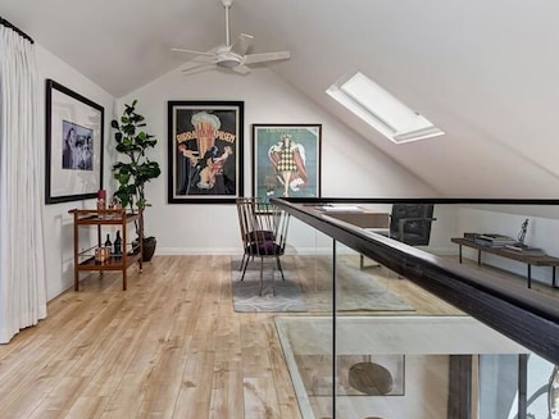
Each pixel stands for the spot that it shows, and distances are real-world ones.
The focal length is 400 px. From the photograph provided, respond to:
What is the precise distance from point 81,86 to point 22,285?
2531mm

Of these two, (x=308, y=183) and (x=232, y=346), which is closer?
(x=232, y=346)

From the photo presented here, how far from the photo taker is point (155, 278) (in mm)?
4584

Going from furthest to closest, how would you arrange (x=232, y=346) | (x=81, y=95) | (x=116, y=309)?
(x=81, y=95)
(x=116, y=309)
(x=232, y=346)

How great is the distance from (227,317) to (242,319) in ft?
0.46

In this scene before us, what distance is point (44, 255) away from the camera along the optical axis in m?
3.16

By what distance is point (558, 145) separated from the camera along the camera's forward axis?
9.96 feet

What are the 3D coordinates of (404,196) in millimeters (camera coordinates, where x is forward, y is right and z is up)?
(6525, 1948, 215)

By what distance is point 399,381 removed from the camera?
1.67 metres

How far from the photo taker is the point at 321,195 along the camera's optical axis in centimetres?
624

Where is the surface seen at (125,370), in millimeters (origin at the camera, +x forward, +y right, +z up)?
(2361, -928, -962)

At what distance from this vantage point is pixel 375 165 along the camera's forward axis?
6379mm

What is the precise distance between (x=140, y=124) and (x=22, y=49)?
278 cm

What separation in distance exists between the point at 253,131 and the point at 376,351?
4.65 metres

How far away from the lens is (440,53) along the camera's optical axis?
2835 millimetres

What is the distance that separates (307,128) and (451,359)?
506cm

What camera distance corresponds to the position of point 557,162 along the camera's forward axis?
326cm

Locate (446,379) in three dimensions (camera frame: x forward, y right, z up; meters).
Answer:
(1.47, 0.57, -0.59)

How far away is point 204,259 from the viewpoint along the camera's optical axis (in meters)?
5.75

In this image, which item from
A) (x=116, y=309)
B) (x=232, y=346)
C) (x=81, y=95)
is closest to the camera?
(x=232, y=346)

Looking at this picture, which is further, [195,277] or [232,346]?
[195,277]

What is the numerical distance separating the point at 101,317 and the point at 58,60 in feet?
8.35
